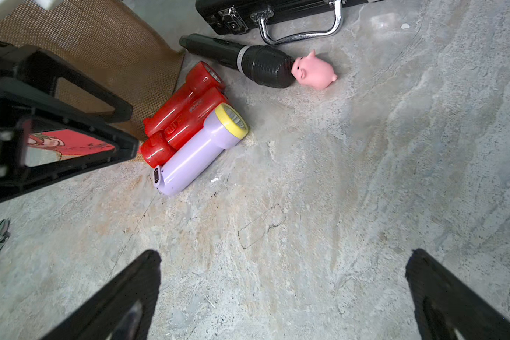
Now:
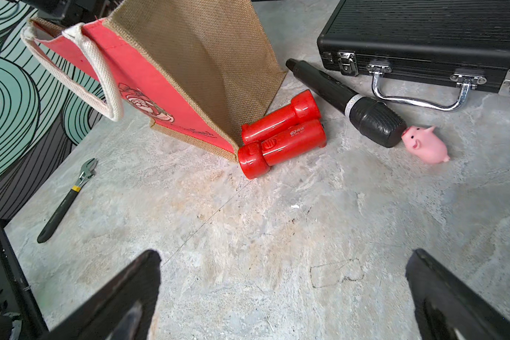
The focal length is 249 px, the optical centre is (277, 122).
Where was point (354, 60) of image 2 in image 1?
[237, 14]
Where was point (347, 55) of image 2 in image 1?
[228, 12]
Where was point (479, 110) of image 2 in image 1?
[358, 23]
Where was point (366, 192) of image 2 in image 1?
[275, 138]
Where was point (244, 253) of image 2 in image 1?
[175, 246]
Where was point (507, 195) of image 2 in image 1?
[391, 90]
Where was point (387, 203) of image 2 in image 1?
[295, 141]
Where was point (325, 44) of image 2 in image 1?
[204, 7]
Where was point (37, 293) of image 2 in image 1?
out of view
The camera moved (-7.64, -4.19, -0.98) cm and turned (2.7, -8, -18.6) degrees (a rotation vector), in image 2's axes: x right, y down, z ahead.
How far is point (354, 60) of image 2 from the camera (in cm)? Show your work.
Match in image 1: (237, 14)
Lens distortion: small, but non-square pixels can throw off triangulation
Estimated depth ≈ 36.7 cm
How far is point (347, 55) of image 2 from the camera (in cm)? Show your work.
Match in image 1: (228, 12)
Lens distortion: small, but non-square pixels can throw off triangulation
Estimated depth ≈ 36.7 cm
